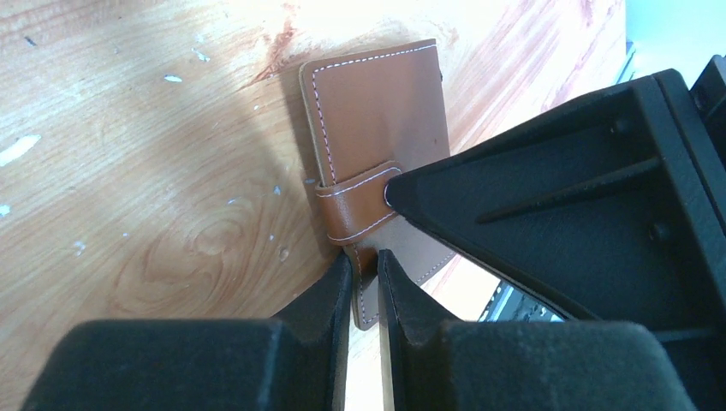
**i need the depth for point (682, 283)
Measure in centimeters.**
It's about 8.6 centimeters away.

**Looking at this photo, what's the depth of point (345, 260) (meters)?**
It's about 0.127 meters away.

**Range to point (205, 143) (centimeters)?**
Roughly 10.8 centimeters from the viewpoint.

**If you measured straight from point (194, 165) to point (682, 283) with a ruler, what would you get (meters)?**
Just about 0.130 meters.

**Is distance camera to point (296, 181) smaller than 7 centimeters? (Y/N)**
N.

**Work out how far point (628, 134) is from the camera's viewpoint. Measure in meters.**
Roughly 0.097 meters from the viewpoint.

